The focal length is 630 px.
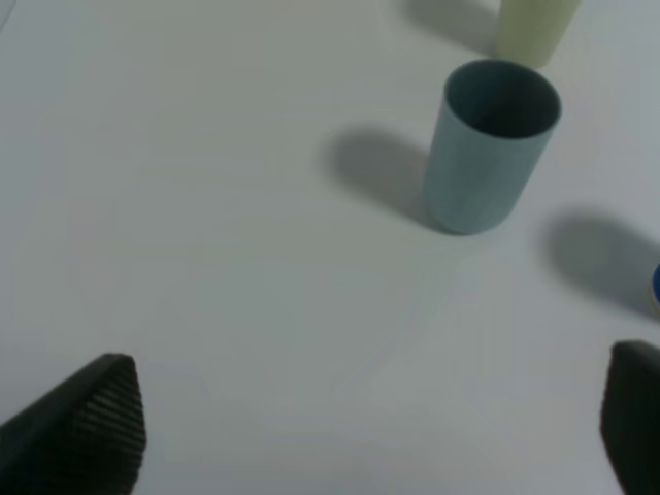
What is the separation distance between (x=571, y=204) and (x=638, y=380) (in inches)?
14.40

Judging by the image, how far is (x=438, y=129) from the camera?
38.1 cm

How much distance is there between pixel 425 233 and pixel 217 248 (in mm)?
137

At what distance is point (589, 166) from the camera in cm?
46.8

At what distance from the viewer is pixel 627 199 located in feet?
1.468

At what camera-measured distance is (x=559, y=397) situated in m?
0.344

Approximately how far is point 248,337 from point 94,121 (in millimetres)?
226

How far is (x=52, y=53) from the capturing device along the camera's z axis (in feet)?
1.714

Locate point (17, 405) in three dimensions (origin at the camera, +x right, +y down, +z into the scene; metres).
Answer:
(-0.160, 0.083, 0.325)

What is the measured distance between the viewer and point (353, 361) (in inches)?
13.86

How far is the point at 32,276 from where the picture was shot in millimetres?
379

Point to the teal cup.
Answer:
(492, 144)

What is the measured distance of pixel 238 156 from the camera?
0.457 m

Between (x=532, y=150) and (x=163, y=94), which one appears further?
(x=163, y=94)

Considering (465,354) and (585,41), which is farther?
(585,41)

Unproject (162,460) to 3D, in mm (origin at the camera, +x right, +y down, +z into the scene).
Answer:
(-82, 106, 311)

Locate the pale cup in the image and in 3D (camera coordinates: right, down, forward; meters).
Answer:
(531,25), at (0.161, -0.174, 0.503)

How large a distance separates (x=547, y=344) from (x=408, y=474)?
11.7 cm
